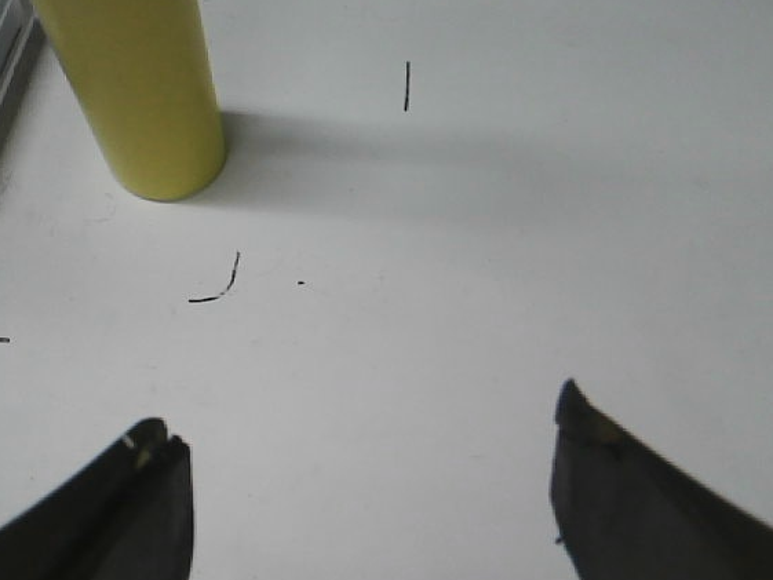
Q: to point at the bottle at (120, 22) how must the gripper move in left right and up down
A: 9.1 centimeters left, 7.0 centimeters up
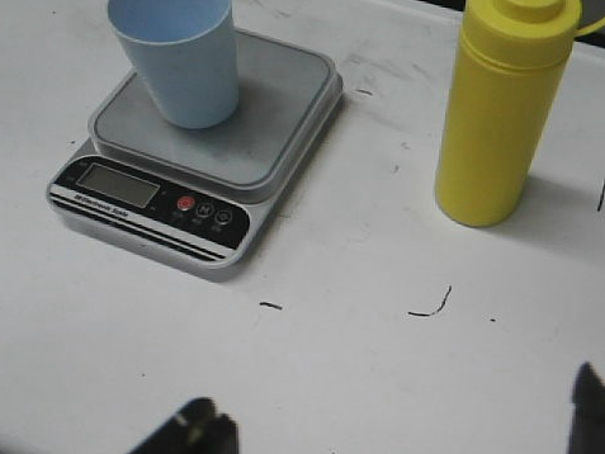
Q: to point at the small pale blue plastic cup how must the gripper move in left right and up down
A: 14.8 centimeters left, 7.6 centimeters up
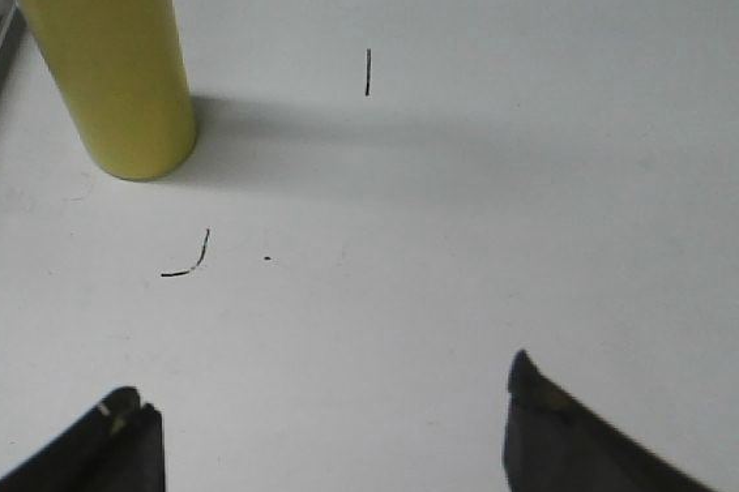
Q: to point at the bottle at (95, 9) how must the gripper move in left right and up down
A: 9.1 centimeters left, 7.1 centimeters up
